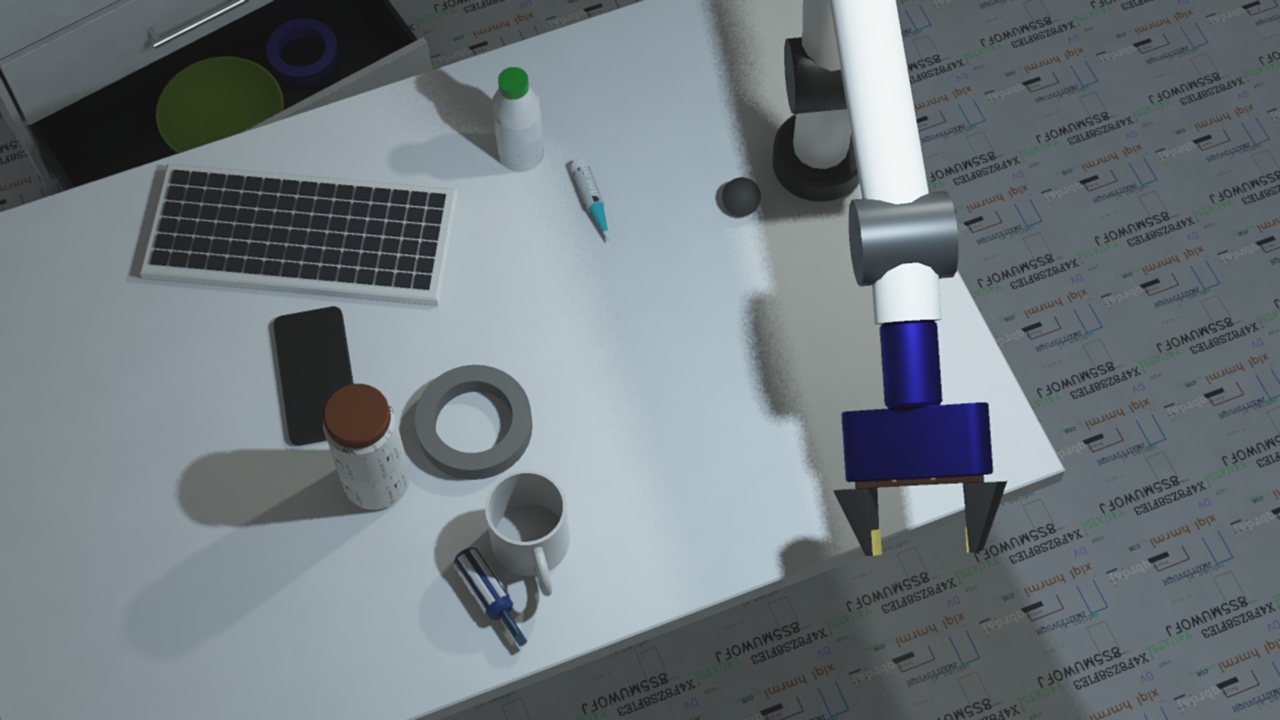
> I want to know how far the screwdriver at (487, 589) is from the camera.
~1.88 metres
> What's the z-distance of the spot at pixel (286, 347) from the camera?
~2.01 metres
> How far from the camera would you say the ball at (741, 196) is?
~2.05 metres
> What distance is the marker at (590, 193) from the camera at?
~2.08 metres
